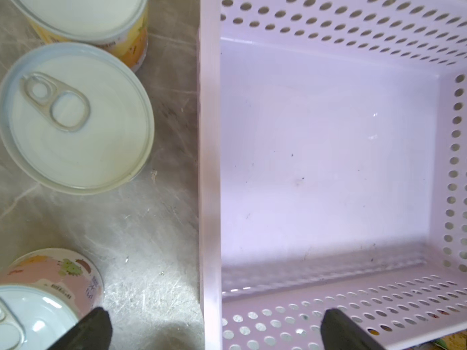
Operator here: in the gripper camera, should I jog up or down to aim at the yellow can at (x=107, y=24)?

up

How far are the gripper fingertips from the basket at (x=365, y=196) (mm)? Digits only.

249

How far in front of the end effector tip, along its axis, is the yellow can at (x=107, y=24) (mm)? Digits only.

87

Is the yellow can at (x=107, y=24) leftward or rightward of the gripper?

left

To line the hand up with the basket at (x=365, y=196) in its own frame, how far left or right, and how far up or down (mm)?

179 right, 33 down

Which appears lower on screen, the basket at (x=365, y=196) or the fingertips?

the fingertips

